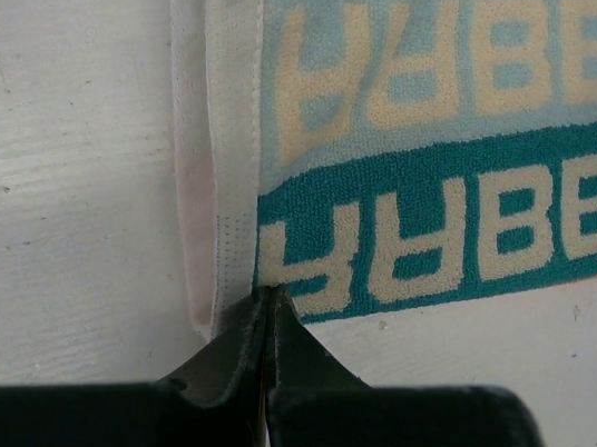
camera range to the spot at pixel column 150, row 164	144 millimeters
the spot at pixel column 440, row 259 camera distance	161 millimeters
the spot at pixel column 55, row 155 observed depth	136 millimeters
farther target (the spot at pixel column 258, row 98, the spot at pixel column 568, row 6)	the spot at pixel column 568, row 6
